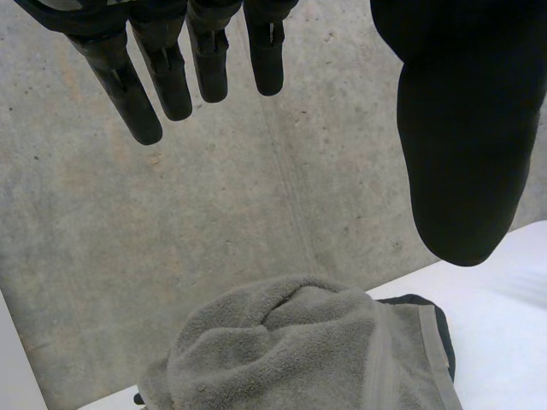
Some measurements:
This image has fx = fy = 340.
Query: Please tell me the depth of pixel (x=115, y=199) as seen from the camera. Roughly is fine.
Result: 0.64 metres
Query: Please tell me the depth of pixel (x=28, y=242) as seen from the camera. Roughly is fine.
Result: 0.60 metres
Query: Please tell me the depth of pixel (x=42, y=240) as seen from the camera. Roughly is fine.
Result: 0.61 metres
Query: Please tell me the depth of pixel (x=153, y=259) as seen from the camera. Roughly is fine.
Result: 0.66 metres
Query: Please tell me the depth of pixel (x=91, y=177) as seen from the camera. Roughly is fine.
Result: 0.63 metres
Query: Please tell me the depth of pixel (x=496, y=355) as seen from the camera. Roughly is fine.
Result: 0.44 metres
